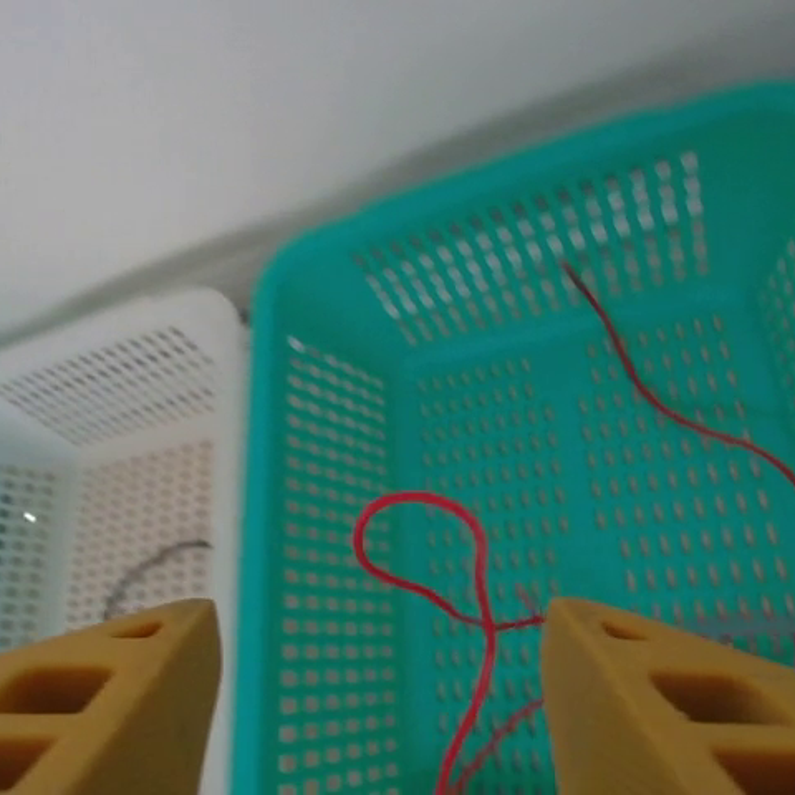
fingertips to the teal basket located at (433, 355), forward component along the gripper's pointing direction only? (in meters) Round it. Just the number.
0.29
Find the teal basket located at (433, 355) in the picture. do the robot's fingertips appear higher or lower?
lower
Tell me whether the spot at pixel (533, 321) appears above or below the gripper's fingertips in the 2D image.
above
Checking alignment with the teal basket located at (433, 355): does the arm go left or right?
right
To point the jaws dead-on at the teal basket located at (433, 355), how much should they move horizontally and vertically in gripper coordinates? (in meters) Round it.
0.03 right and 0.08 down
